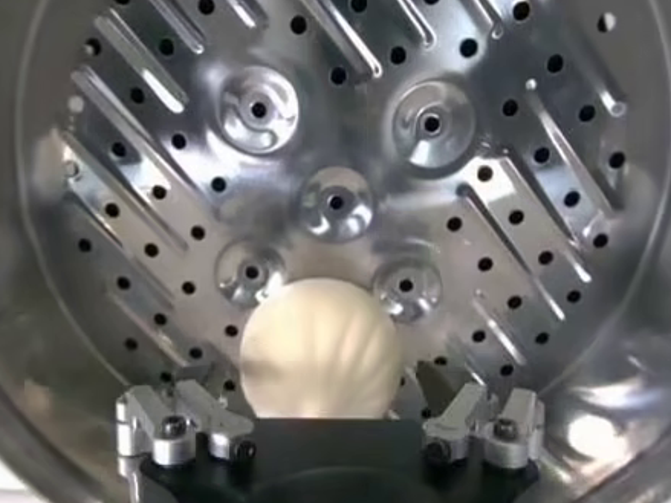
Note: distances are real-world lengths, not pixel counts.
The distance separating pixel (45, 37) and pixel (514, 173) is roughly 20 cm.
Pixel (442, 144) has a depth from the camera of 22 cm.
From the viewpoint of this photo, pixel (45, 48) is 19 cm away.
From the viewpoint of this photo, pixel (514, 173) is 22 cm away.
From where the picture was taken, pixel (45, 37) is about 19 cm away.
Relative to the camera, pixel (555, 66) sits at a depth of 21 cm.
Taking depth into account, pixel (555, 66) and pixel (442, 144) are 5 cm apart.
